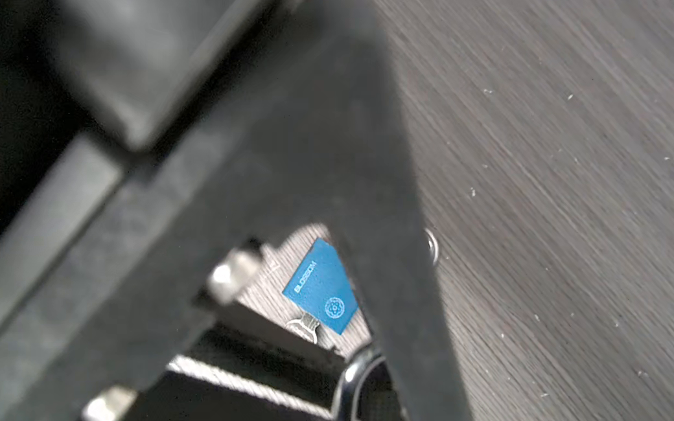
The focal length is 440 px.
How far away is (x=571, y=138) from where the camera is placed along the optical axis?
25.4 cm

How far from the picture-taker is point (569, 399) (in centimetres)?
22.8

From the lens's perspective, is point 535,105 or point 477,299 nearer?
point 477,299

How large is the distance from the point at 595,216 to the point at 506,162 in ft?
0.169

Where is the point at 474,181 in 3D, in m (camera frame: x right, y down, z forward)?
(0.072, -0.013, 0.249)

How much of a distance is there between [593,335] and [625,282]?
0.098 feet

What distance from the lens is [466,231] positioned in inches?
9.60

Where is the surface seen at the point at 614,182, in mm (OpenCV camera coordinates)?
(142, -12, 249)

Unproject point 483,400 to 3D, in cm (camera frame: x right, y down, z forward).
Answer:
(7.4, 9.3, 22.7)

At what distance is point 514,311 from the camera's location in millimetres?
236

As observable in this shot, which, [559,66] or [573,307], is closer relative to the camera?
[573,307]

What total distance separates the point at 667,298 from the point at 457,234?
106 mm

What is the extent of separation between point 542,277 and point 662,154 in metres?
0.086

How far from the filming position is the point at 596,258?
241 mm

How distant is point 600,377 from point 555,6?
0.617 feet

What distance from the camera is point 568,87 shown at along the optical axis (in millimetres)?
259

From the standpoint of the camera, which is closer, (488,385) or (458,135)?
(488,385)

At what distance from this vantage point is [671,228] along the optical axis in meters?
0.245

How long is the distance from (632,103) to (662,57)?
28 mm

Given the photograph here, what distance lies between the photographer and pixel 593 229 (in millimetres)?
244

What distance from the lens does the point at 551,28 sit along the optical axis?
26.5 cm
